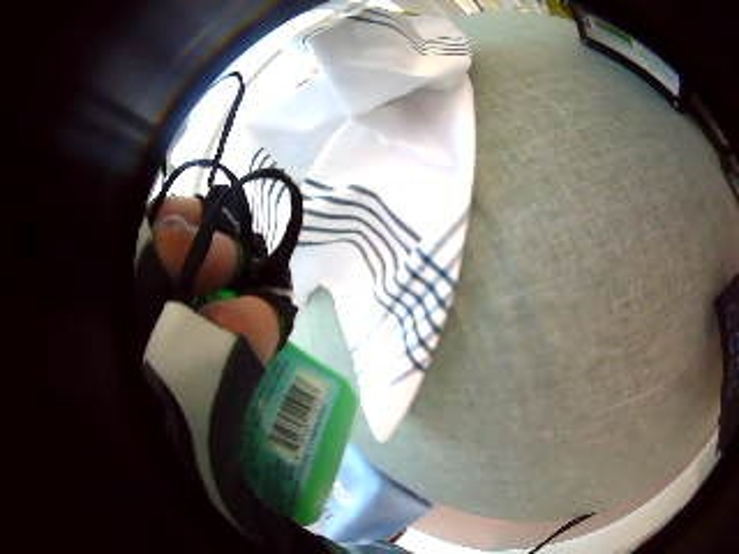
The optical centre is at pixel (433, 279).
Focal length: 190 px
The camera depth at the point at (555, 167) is 3.1 inches.
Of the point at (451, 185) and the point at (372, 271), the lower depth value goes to the point at (451, 185).
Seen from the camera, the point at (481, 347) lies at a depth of 4.0 inches.
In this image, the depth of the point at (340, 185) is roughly 4.3 inches.
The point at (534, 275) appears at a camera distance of 3.5 inches.
